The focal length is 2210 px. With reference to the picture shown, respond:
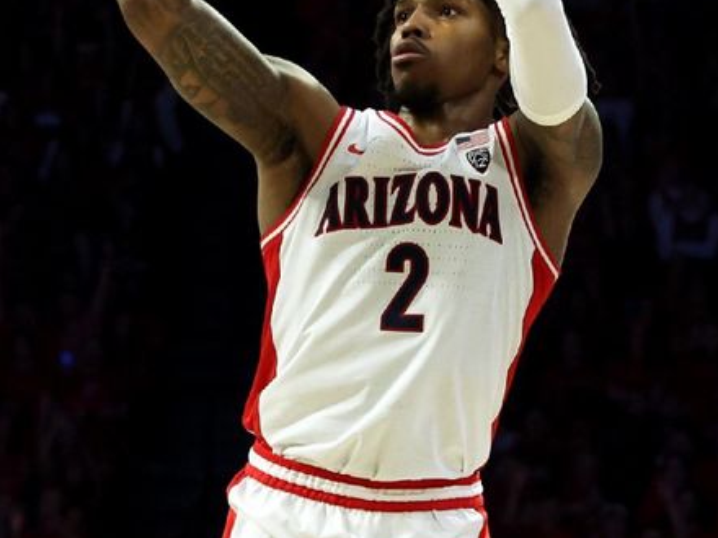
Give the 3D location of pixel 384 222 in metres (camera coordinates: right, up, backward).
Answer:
(0.05, 0.09, -4.50)

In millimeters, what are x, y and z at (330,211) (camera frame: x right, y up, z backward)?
(-58, 119, -4526)

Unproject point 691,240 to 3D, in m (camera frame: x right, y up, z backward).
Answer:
(2.19, 0.19, -14.59)

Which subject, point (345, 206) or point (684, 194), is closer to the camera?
point (345, 206)

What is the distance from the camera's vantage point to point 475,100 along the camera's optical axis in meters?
4.78

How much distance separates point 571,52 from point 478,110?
39 centimetres

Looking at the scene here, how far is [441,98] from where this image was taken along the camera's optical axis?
4.70 m

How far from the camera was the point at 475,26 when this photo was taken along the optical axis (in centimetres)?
474

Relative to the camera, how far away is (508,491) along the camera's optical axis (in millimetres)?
12887

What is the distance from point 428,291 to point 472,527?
49 centimetres

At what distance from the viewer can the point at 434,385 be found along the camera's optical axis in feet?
14.4

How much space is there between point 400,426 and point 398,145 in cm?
60

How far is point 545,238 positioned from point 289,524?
0.82 meters

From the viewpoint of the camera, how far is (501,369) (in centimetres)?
454

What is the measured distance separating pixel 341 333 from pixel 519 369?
31.5 feet

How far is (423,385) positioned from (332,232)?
37cm

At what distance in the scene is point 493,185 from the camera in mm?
4587

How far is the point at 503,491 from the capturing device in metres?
12.9

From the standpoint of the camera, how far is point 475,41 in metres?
4.75

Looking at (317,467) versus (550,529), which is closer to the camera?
(317,467)
